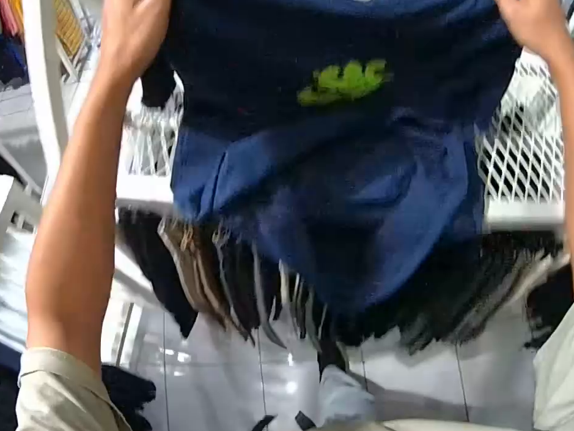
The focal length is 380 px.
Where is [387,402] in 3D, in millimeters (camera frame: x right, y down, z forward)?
(392, 762, 1349)

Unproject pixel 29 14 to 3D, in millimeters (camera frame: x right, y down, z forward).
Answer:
(-361, -260, 372)

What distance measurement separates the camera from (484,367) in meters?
1.350

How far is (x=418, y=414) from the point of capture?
4.319 feet

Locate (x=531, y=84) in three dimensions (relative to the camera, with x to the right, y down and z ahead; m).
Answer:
(0.498, -0.251, 0.613)

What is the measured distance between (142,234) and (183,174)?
0.261 metres

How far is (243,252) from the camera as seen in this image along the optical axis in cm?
65.4

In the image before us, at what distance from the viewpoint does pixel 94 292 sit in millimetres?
304

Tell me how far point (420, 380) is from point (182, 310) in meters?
1.016

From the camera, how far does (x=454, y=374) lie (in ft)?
4.405

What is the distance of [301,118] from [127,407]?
127.7 cm

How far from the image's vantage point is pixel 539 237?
599mm

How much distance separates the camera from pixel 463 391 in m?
1.318

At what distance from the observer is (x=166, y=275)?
77.4 centimetres

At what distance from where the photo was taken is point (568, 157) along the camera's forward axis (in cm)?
29.8
